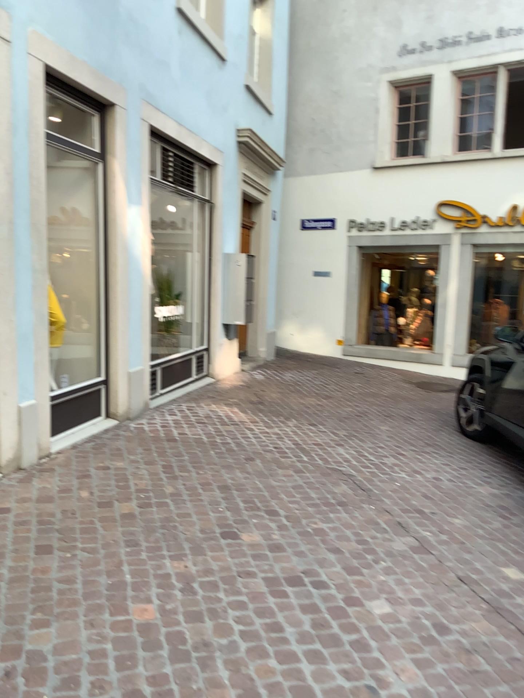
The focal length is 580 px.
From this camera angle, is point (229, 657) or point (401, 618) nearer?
point (229, 657)

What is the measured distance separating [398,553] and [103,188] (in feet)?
11.8

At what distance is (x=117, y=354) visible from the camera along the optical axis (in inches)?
194

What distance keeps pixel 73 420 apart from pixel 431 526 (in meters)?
2.69

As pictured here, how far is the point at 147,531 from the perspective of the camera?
3.01 meters

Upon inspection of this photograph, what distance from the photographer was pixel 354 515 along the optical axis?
356 cm

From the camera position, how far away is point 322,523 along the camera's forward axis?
338cm

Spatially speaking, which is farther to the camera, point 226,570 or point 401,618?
point 226,570

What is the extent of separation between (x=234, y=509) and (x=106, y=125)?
3.26m

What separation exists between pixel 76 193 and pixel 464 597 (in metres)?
3.89

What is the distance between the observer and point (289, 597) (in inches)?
100

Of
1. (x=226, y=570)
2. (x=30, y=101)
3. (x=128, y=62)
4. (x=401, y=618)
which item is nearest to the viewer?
(x=401, y=618)

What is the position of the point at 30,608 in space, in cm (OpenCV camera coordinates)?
(-92, 103, 229)

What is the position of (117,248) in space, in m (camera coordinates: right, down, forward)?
(-1.22, -0.83, 4.86)

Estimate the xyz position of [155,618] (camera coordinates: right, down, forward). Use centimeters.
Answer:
(-42, 107, 228)

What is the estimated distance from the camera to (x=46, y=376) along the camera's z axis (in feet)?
12.8

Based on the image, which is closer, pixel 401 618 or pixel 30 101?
pixel 401 618

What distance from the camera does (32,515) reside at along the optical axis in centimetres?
311

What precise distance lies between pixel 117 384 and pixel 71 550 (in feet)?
7.59

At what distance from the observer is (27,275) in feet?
12.1

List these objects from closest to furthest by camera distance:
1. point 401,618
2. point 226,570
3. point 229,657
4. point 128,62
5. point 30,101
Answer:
point 229,657, point 401,618, point 226,570, point 30,101, point 128,62

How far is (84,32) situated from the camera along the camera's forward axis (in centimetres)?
418

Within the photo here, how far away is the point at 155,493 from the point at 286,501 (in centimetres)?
81
